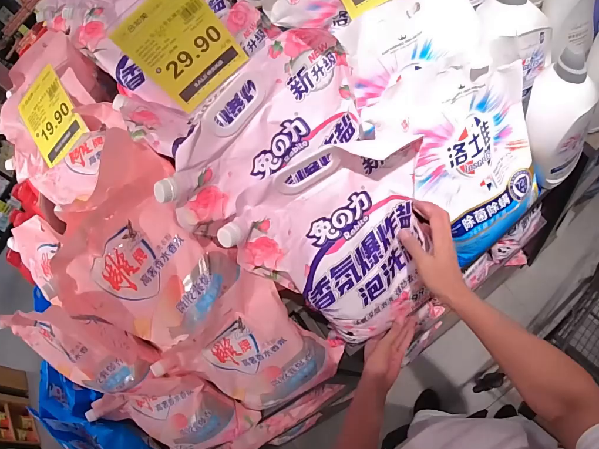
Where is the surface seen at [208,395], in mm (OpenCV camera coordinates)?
(-189, 340, 655)

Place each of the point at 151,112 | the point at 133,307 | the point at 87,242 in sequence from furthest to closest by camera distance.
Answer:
the point at 151,112
the point at 133,307
the point at 87,242

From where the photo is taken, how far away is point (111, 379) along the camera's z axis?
1.793 feet

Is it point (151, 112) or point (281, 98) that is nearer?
point (281, 98)

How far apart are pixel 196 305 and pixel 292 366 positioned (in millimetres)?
210

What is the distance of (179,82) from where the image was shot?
521 mm

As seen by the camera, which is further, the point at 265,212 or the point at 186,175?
the point at 265,212

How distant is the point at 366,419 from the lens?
0.507 m

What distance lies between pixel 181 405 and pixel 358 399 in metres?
0.357

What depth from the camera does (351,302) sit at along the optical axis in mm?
580

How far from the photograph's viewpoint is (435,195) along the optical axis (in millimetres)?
625

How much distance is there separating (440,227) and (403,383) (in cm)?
111.8

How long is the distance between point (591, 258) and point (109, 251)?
6.100 ft

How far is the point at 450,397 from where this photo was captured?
4.263 ft

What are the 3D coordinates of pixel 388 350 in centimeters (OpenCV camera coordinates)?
(15.7, 22.2, 59.9)

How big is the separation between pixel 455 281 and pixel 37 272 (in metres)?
0.796

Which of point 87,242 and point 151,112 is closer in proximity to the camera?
point 87,242

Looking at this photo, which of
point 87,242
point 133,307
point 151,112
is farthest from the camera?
point 151,112

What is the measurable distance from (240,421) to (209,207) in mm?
487

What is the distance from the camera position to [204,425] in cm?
63.3

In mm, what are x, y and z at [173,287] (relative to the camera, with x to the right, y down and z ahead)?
(-191, 92, 515)

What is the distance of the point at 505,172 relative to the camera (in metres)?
0.596

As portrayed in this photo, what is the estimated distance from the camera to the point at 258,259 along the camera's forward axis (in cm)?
54.8
